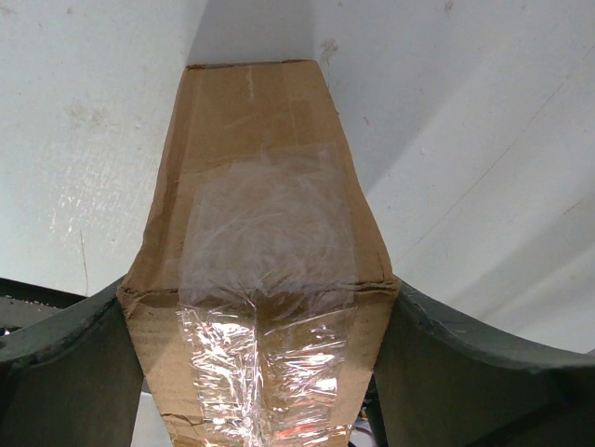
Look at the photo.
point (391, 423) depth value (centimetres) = 11.6
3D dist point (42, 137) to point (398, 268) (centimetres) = 31.2
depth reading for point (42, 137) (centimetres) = 23.1
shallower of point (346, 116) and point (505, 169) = point (346, 116)
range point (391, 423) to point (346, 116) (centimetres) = 19.8
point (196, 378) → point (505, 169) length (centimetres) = 30.2
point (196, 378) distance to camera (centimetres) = 12.1
